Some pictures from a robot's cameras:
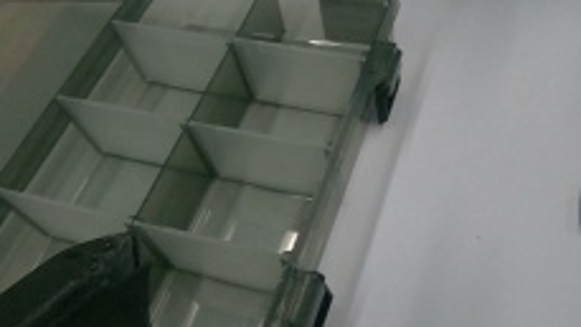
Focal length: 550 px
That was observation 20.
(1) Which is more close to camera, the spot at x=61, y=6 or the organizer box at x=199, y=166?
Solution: the organizer box at x=199, y=166
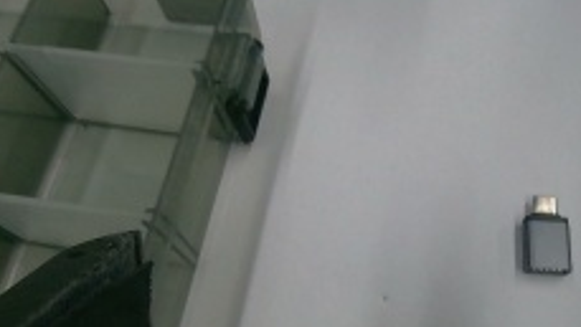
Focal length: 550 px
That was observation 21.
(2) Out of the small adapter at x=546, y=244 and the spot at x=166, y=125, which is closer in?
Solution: the small adapter at x=546, y=244
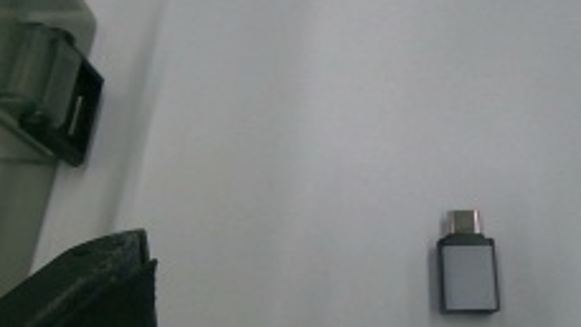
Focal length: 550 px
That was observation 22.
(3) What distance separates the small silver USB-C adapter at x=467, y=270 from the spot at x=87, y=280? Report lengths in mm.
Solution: 91 millimetres
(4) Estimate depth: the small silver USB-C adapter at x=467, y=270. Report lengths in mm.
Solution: 130 millimetres
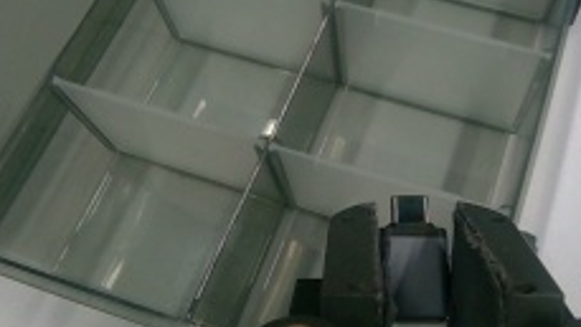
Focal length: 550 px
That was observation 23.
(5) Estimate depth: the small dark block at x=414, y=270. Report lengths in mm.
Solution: 88 millimetres
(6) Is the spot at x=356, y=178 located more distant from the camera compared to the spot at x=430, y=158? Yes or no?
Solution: no
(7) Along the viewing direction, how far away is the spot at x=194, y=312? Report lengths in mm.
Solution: 129 millimetres
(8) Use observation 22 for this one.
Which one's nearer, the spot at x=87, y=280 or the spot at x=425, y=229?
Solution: the spot at x=87, y=280
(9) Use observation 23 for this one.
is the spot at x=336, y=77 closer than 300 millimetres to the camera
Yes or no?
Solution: yes
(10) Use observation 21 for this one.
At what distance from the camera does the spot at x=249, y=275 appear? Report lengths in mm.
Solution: 184 millimetres
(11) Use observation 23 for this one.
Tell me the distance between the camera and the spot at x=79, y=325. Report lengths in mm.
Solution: 176 millimetres
